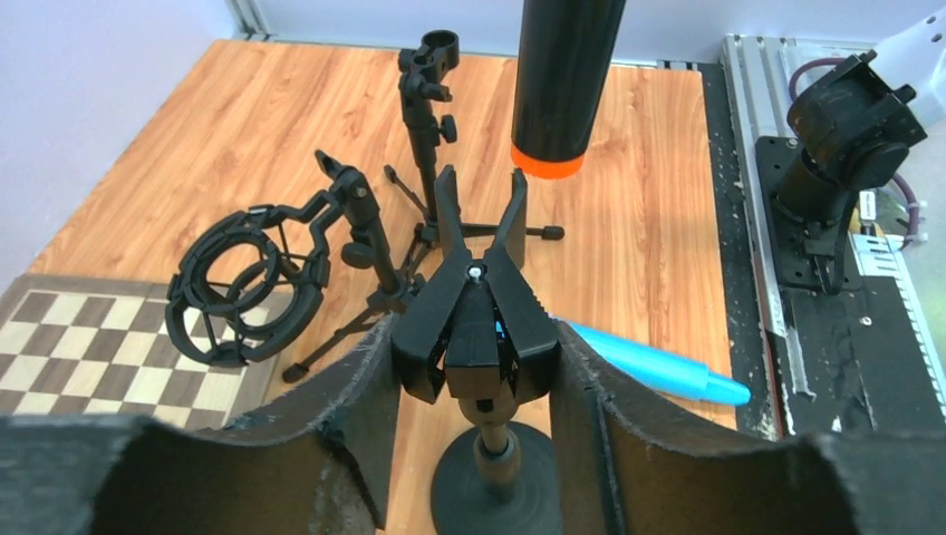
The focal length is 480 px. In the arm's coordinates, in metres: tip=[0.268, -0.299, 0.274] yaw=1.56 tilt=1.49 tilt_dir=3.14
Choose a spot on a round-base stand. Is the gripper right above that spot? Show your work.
Round-base stand: pixel (467, 512)
Spot straight below the gripper: (477, 328)
Offset right in the image ≈ -0.031 m
Offset up in the image ≈ -0.017 m
Image right, in the arm's axes = (cos(yaw), sin(yaw)) = (cos(1.56), sin(1.56)) = (0.011, 1.000)
Image up, in the arm's axes = (-sin(yaw), cos(yaw)) = (-1.000, 0.011)
Move = offset right × image right + offset up × image up = -0.031 × (0.011, 1.000) + (-0.017) × (-1.000, 0.011) = (0.017, -0.031) m
New position = tip + move = (0.268, -0.299) + (0.017, -0.031) = (0.285, -0.330) m
Distance to move = √(0.017² + (-0.031)²) = 0.035 m
Lined up (within 0.02 m)? 0.035 ≥ 0.02, so no
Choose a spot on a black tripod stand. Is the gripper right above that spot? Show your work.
Black tripod stand: pixel (425, 64)
Spot straight below the gripper: (477, 328)
Offset right in the image ≈ -0.049 m
Offset up in the image ≈ 0.257 m
Image right, in the arm's axes = (cos(yaw), sin(yaw)) = (cos(1.56), sin(1.56)) = (0.011, 1.000)
Image up, in the arm's axes = (-sin(yaw), cos(yaw)) = (-1.000, 0.011)
Move = offset right × image right + offset up × image up = -0.049 × (0.011, 1.000) + 0.257 × (-1.000, 0.011) = (-0.258, -0.046) m
New position = tip + move = (0.268, -0.299) + (-0.258, -0.046) = (0.010, -0.345) m
Distance to move = √((-0.258)² + (-0.046)²) = 0.262 m
Lined up (within 0.02 m)? 0.262 ≥ 0.02, so no
